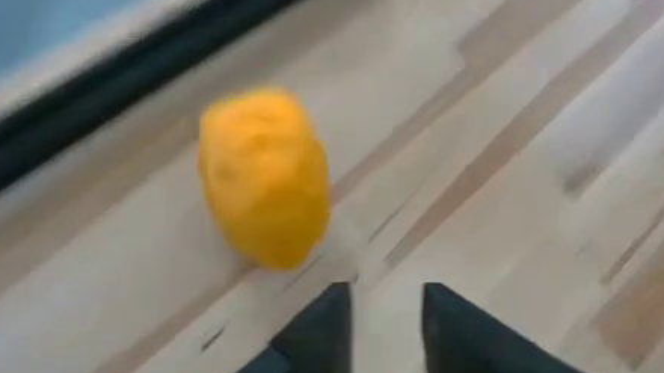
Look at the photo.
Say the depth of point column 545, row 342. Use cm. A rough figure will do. 25 centimeters
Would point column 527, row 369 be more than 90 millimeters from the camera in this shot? no
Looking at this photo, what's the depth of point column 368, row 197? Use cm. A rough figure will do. 25 centimeters
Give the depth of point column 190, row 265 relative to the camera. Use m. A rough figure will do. 0.22 meters
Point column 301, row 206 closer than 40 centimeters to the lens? yes
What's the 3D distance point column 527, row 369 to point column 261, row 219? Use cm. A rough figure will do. 14 centimeters
